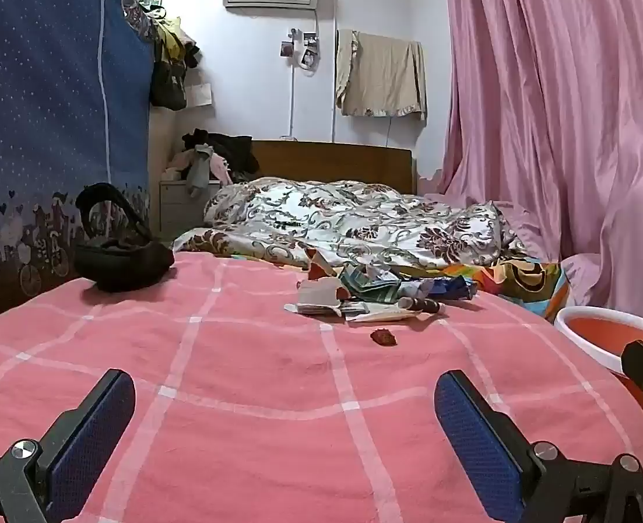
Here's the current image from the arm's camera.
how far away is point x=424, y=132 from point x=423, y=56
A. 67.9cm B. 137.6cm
A. 67.9cm
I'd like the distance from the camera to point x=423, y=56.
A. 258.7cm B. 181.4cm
A. 258.7cm
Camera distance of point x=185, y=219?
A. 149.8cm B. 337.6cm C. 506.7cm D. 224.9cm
D. 224.9cm
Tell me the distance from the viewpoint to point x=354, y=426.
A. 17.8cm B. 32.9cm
A. 17.8cm
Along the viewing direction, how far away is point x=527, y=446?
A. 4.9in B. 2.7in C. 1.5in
B. 2.7in
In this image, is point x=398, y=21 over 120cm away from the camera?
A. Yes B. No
A. Yes
